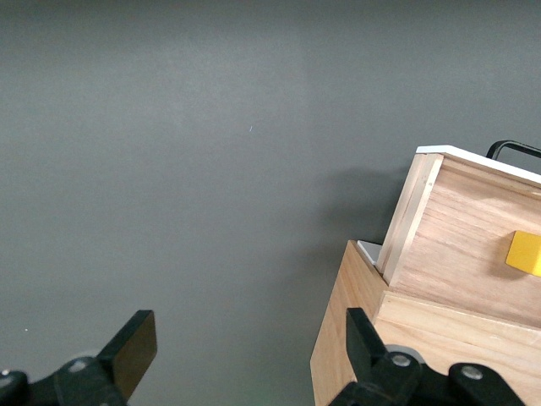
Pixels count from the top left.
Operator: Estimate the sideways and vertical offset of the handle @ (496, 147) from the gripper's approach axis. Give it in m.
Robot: It's 0.286 m to the right and 0.114 m up.
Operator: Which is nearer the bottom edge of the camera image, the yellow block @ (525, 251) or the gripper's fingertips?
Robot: The gripper's fingertips are nearer the bottom of the camera image than the yellow block @ (525, 251).
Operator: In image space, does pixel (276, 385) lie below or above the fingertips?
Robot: Pixel (276, 385) appears below the fingertips in the image.
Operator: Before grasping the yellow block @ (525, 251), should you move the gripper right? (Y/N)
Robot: Y
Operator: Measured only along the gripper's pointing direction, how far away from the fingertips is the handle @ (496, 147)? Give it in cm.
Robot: Around 24.9 cm forward.
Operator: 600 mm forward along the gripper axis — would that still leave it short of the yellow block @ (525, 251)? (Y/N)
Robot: N
